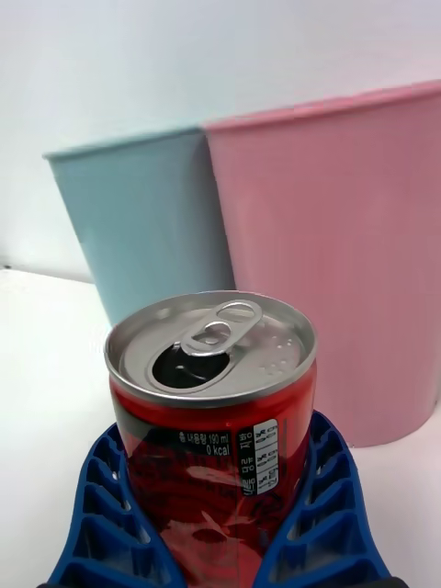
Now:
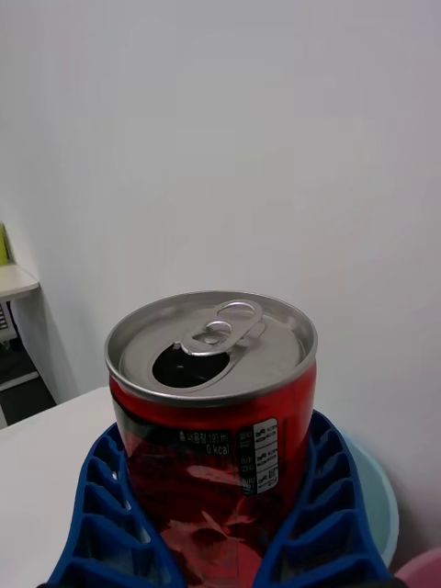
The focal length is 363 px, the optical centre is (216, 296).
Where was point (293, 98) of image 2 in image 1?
out of view
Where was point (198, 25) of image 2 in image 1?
out of view
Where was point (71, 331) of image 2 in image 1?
out of view
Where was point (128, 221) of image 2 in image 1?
out of view
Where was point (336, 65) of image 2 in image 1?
out of view
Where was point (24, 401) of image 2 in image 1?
out of view
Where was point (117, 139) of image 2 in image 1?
out of view
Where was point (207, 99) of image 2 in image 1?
out of view
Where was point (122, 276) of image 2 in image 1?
out of view
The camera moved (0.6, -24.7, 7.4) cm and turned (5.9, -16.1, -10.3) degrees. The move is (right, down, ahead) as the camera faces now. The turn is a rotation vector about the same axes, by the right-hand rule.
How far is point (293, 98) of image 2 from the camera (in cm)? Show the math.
Match in image 1: out of view, so can't triangulate
Depth ≈ 25.9 cm
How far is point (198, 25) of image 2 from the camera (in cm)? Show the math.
Match in image 1: out of view, so can't triangulate
Depth ≈ 31.6 cm
